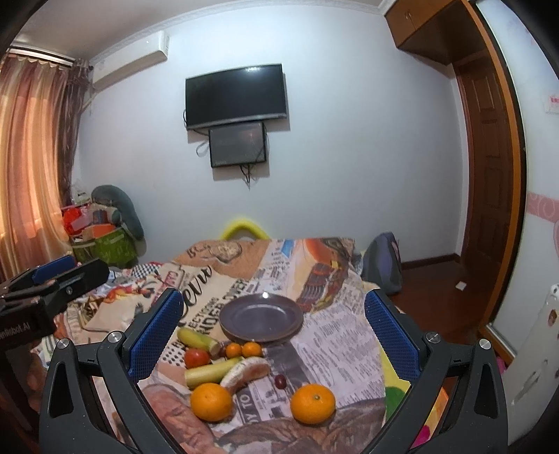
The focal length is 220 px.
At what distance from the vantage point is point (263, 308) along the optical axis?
0.522 meters

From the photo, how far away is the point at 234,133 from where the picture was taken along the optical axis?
135.8 centimetres

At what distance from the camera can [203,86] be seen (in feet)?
4.121

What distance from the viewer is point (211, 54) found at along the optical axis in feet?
4.075

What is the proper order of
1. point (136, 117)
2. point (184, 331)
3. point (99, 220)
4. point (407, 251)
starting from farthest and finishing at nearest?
point (407, 251), point (136, 117), point (99, 220), point (184, 331)

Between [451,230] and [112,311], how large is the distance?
250.8 centimetres

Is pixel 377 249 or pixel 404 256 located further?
pixel 404 256

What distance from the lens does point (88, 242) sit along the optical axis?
1.183 metres

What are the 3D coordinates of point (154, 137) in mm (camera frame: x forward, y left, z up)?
(1436, 958, 760)

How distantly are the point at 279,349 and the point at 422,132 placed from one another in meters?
1.921

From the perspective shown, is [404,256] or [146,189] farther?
[404,256]

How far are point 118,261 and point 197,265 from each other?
1176 millimetres

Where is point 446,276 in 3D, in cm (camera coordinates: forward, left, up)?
(145.0, -155.7, -40.4)

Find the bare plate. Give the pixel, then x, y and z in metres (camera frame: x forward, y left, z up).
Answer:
[260,316], at (0.495, 0.031, -0.206)

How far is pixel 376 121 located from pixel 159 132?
1.705 metres

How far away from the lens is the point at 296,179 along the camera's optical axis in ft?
4.982

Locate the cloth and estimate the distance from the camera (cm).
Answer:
(335, 335), 40.9 cm

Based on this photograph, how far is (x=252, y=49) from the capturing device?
1.231 metres

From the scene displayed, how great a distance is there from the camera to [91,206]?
1.385 metres
